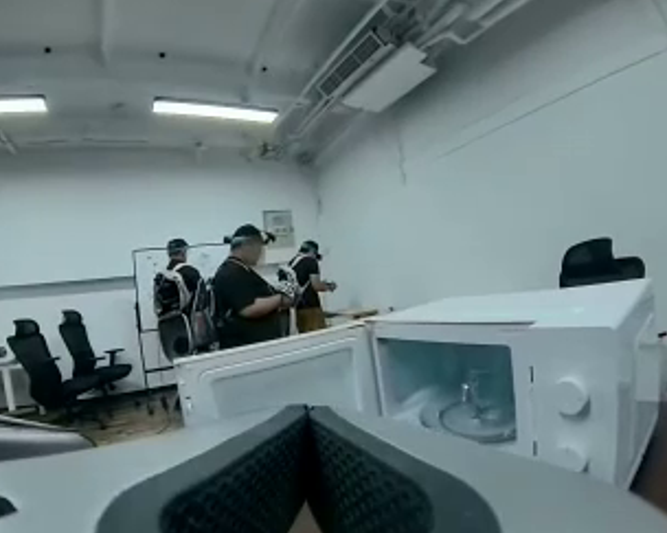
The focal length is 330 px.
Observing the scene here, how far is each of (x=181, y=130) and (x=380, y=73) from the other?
2476 mm

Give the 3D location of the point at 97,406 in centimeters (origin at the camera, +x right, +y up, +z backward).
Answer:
(-249.4, -153.4, -293.9)

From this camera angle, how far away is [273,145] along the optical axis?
4314mm

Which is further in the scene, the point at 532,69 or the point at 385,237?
the point at 385,237

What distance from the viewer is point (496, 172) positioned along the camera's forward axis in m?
2.60

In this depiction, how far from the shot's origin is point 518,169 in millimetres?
2440

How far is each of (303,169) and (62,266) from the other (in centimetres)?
353.7

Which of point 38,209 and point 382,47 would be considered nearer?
point 382,47

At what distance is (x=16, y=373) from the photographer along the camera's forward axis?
254.4 cm

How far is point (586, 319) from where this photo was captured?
31.9 cm

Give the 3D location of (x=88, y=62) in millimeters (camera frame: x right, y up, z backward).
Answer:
(-2298, 1926, -2357)

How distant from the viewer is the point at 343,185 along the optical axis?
4.43 meters

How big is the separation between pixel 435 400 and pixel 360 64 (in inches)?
111.38

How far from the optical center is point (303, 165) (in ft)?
16.23

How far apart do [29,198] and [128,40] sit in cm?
218.9

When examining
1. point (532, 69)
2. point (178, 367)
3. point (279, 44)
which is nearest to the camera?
point (178, 367)

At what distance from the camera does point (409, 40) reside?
245.3 centimetres

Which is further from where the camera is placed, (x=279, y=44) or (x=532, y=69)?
(x=279, y=44)

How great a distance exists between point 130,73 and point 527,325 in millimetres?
3645

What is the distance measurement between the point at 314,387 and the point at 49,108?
13.209 ft

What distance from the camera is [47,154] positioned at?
3.05 m

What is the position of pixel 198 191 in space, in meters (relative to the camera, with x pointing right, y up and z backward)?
(-1.755, 0.970, -4.056)

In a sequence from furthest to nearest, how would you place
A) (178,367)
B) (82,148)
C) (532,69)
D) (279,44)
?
(82,148)
(279,44)
(532,69)
(178,367)
